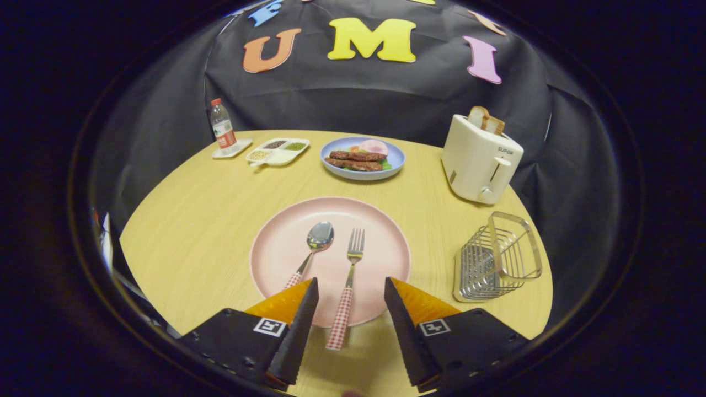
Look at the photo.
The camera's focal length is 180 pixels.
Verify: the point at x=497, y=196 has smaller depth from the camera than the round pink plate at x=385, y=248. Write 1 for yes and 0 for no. 0
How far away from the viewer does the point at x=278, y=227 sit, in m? About 0.226 meters from the camera.
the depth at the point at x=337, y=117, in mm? It's about 655 millimeters away.
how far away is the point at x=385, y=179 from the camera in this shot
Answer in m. Its depth is about 0.367 meters.
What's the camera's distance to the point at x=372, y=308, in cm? Close to 15.3 centimeters.
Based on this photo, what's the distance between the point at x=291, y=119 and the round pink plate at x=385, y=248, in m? Somewhere around 0.752 meters.
